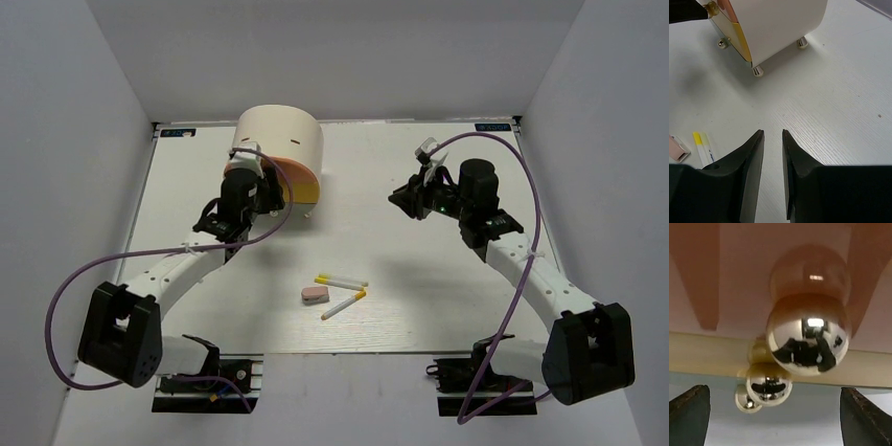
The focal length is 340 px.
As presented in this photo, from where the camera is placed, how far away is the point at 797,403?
0.296 m

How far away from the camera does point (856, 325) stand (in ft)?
0.353

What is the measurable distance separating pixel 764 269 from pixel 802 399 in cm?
23.4

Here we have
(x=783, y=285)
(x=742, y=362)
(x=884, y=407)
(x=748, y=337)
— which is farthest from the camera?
(x=884, y=407)

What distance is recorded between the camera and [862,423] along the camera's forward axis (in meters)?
0.100

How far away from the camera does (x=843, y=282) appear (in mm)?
82

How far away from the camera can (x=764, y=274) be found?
80mm

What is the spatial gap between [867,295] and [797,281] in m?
0.020

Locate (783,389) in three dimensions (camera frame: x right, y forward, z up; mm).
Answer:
(1, 156, -26)

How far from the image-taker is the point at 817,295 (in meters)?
0.086

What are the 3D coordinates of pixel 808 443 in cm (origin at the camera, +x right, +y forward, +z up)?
(2.5, 28.9, -9.7)

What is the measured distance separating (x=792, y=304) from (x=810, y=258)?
0.016 m

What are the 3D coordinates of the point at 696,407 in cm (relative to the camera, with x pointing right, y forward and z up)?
(-3.2, 12.8, -2.8)

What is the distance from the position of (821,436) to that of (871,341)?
0.630ft

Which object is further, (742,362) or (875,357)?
(742,362)

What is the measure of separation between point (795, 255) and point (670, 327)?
6.5cm

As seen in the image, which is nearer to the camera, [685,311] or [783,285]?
[783,285]

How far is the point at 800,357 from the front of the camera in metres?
0.087

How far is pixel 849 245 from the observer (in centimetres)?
6.8

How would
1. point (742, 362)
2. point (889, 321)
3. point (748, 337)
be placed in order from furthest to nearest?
point (742, 362), point (748, 337), point (889, 321)

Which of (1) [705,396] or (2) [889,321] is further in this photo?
(1) [705,396]

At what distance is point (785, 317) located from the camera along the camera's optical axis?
8.5 centimetres

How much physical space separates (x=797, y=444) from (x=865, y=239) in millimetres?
249
